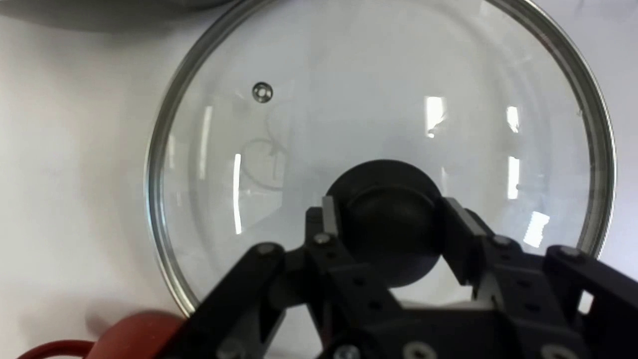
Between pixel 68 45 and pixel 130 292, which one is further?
pixel 130 292

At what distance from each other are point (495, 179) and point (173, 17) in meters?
0.22

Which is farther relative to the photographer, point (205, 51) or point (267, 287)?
point (205, 51)

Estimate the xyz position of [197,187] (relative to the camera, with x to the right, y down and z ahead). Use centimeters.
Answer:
(-7.5, 0.4, 22.3)

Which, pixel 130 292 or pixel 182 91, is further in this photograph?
pixel 130 292

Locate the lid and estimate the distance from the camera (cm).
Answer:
[349, 130], 22.2 cm

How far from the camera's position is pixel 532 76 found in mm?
216

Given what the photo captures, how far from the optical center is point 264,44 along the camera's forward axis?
0.21m

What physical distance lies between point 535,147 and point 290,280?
18.7 cm

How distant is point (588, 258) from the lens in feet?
0.38

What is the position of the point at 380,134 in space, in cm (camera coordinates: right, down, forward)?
(3.7, -2.8, 22.3)

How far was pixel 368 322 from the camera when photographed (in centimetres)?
8.3

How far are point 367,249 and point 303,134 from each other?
0.310ft

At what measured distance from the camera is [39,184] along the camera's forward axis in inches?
8.91

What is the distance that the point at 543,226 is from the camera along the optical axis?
0.23m

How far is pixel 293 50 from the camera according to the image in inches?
8.27

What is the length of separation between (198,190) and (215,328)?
14.9cm

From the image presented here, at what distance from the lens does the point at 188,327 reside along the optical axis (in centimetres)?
8.6
